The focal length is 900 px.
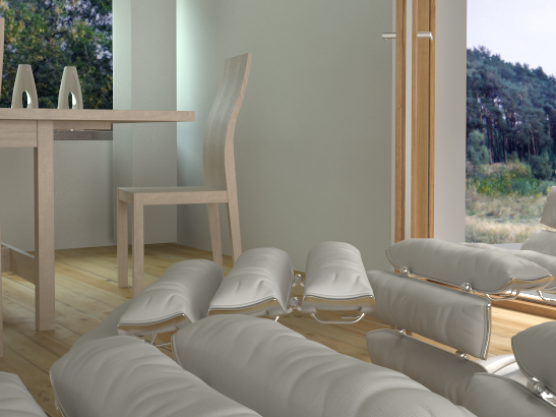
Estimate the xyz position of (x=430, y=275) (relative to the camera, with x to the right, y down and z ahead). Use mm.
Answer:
(387, 169, 2285)

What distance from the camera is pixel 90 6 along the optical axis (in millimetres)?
5775

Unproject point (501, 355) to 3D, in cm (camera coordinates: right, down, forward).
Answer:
(63, 41, 254)

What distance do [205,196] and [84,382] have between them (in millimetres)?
2725

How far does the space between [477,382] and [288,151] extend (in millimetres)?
3192

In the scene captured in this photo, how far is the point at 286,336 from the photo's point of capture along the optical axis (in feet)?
3.50

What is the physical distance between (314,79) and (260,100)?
0.50m

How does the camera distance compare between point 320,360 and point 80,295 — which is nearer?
point 320,360

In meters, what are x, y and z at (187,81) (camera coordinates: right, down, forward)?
(-0.54, -0.76, 5.40)

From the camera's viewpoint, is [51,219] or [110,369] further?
[51,219]

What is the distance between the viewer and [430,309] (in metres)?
2.11

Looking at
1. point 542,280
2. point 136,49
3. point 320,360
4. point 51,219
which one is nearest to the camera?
point 320,360

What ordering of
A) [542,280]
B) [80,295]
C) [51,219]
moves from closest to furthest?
[542,280]
[51,219]
[80,295]

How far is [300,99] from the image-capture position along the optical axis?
4.40m

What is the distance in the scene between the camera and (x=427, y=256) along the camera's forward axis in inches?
90.9

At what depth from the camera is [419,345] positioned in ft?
7.52

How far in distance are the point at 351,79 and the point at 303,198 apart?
2.23ft

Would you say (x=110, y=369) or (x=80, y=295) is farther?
(x=80, y=295)

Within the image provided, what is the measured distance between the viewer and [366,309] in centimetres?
157

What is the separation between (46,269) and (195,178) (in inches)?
90.4

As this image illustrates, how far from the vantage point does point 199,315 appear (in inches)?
66.3

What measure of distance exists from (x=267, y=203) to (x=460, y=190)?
42.7 inches

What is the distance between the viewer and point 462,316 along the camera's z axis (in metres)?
2.00
